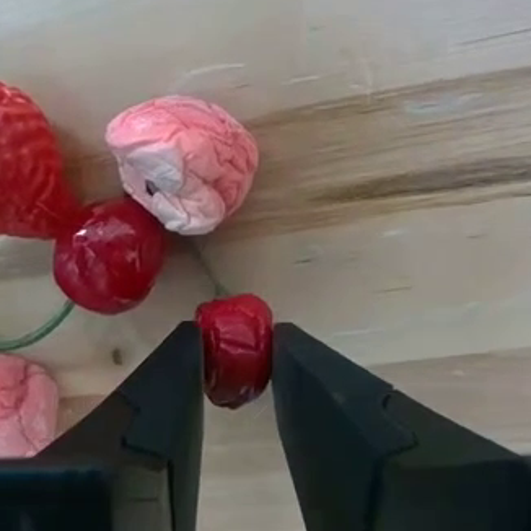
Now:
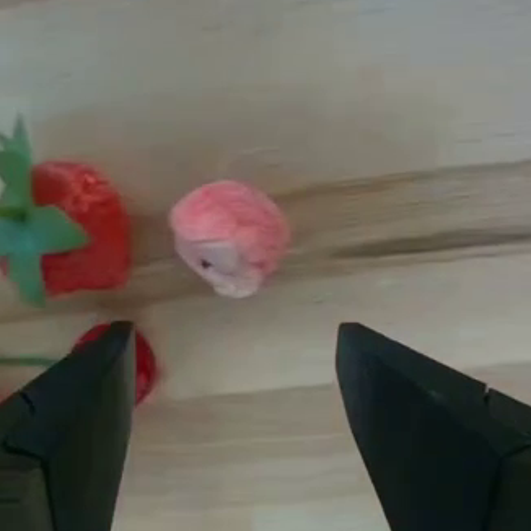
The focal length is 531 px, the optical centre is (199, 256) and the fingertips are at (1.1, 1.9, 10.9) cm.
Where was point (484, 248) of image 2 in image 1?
[522, 183]
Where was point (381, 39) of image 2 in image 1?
out of view
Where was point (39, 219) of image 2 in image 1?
out of view
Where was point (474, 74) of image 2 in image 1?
out of view
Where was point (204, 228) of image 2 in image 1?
[137, 132]
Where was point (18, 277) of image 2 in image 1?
out of view
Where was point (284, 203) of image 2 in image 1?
[254, 130]
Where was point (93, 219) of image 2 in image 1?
[7, 133]
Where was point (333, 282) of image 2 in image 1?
[323, 234]
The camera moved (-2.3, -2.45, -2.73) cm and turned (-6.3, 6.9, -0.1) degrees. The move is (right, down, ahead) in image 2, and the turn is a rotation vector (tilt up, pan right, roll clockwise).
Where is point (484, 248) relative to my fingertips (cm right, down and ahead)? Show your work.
In image 1: (522, 183)
Lens distortion: small
With the camera's turn undone = (522, 183) rotated by (6.3, -6.9, 0.1) degrees = (446, 129)
Shift in y = 129 - 248 = -119 px
Pixels from centre = 129 - 256 = -127 px
Depth = (focal length · move down - pixels from centre · move ahead) / shift = (531 · (-2.45) - (-127) · (-2.73)) / (-119) = (-1300.95 - 346.71) / (-119) = -1647.66 / (-119) = 13.8 cm
Right of the camera = (x - centre x) · depth / focal length = (484 - 199) · 13.8 / 531 = 7.4 cm
Down from the camera = (y - centre y) · depth / focal length = (248 - 256) · 13.8 / 531 = -0.2 cm
Offset = (right, down, depth) - fingertips = (7.4, -0.2, 13.8) - (1.1, 1.9, 10.9) = (6.3, -2.1, 2.9) cm
Between the fingers? no
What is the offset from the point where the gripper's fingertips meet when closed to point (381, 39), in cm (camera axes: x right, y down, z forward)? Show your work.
In image 1: out of view, so can't triangulate
Depth ≈ 12.2 cm
Right of the camera = (x - centre x) · depth / focal length = (381 - 199) · 12.2 / 531 = 4.2 cm
Down from the camera = (y - centre y) · depth / focal length = (39 - 256) · 12.2 / 531 = -5.0 cm
Offset = (right, down, depth) - fingertips = (4.2, -5.0, 12.2) - (1.1, 1.9, 10.9) = (3.1, -6.9, 1.3) cm
Between the fingers? no
